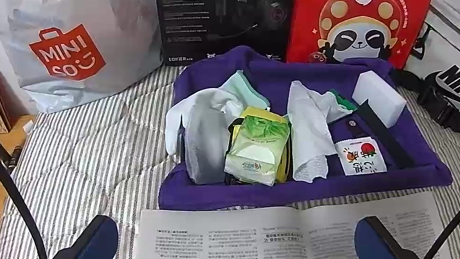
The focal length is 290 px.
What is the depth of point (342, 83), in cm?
44.4
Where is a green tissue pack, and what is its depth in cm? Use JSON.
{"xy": [257, 146], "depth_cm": 29.6}
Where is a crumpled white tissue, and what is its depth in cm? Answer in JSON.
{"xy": [308, 135], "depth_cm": 31.9}
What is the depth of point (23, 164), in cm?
34.3
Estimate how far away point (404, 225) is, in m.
0.297
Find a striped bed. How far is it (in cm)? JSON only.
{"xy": [78, 167], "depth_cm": 34.8}
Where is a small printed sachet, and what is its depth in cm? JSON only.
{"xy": [359, 155], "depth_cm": 36.0}
